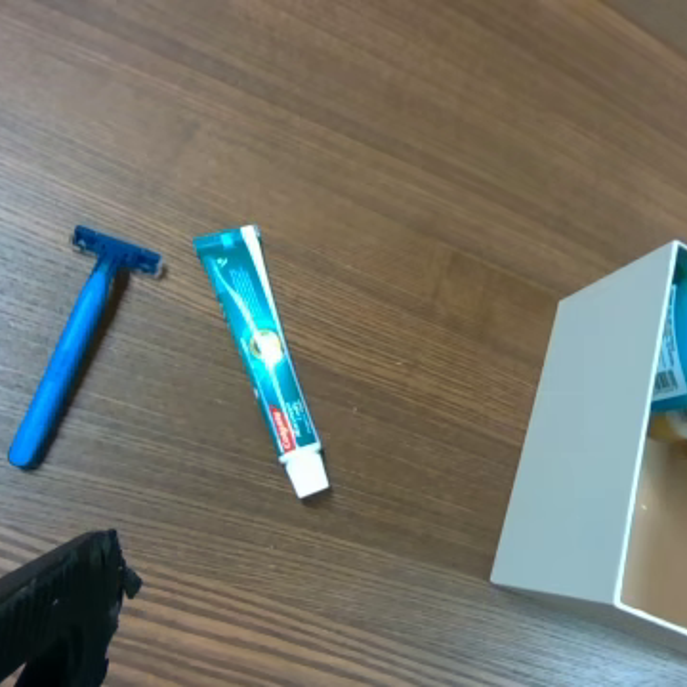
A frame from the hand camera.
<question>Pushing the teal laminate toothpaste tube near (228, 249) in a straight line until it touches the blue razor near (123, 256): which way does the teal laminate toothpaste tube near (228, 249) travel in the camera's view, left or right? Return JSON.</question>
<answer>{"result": "left"}</answer>
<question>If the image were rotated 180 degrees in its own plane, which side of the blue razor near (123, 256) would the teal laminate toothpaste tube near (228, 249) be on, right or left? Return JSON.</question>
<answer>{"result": "left"}</answer>
